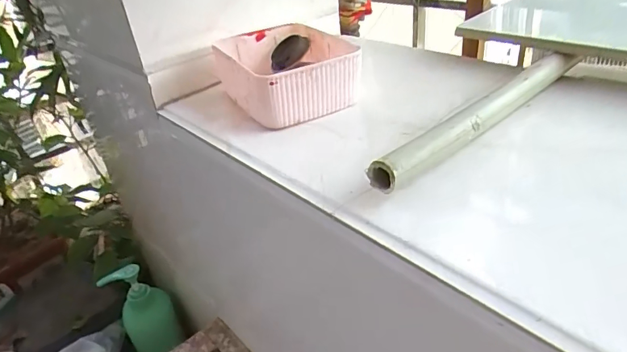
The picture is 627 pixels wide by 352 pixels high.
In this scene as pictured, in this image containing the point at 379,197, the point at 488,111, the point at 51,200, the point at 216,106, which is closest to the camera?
the point at 379,197

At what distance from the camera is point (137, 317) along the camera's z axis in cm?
66.6

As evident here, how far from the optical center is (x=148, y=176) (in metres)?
1.00

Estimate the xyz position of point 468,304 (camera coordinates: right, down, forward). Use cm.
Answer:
(7.1, 5.9, 20.3)

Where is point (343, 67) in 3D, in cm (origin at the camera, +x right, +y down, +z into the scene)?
(2.3, -8.3, 34.1)

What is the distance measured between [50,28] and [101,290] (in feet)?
1.58

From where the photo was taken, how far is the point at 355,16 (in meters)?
0.65

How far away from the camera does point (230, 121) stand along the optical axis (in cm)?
37.8

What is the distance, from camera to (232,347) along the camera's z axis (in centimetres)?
53.8

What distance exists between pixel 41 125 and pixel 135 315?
1.365ft

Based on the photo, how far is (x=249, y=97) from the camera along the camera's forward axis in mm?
353

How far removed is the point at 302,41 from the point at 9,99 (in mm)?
683

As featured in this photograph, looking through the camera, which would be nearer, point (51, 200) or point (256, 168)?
point (256, 168)

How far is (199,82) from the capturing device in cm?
44.0

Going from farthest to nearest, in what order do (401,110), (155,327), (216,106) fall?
(155,327), (216,106), (401,110)

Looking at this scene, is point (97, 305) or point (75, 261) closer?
point (97, 305)

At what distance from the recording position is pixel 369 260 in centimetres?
25.1

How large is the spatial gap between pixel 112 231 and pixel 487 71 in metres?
0.61

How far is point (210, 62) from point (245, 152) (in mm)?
129

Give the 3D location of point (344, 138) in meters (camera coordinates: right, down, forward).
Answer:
(0.023, -0.027, 0.326)

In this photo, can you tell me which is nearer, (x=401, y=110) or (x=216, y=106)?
(x=401, y=110)

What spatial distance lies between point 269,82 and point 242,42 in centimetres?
13.3

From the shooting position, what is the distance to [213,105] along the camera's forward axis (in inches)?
16.18
